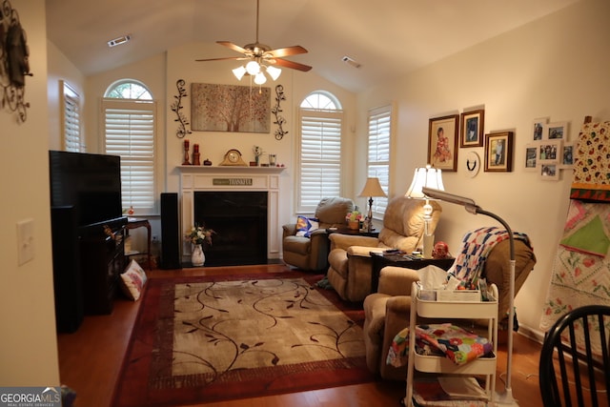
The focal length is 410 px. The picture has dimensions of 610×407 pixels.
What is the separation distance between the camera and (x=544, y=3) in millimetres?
3182

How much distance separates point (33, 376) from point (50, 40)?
4.15 meters

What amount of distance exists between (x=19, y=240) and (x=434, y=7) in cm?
374

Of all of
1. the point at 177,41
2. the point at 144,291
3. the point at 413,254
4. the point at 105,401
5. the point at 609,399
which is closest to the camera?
the point at 609,399

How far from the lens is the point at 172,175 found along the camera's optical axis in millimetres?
6031

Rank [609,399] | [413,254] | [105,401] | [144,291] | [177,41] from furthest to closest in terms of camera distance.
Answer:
1. [177,41]
2. [144,291]
3. [413,254]
4. [105,401]
5. [609,399]

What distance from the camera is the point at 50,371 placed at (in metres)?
1.33

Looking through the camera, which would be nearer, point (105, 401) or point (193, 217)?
point (105, 401)

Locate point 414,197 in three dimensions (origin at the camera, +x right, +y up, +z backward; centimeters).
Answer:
(111, 6, -416)

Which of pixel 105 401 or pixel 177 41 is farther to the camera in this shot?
pixel 177 41

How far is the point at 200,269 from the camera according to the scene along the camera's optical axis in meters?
5.82

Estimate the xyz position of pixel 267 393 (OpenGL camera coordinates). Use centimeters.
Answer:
(-24, -122, -262)

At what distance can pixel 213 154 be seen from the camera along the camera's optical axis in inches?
243

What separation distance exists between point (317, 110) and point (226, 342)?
434 cm

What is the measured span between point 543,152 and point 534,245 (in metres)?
0.78

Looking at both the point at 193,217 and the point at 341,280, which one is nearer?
the point at 341,280

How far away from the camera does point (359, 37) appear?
191 inches

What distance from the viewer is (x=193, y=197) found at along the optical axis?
19.7 feet

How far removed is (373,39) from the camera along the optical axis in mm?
4758

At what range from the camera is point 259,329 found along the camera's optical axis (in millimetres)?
3631

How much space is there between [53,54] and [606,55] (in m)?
5.01

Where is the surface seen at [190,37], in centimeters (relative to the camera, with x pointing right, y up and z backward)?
(-162, 234, -578)

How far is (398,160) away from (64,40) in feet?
13.6
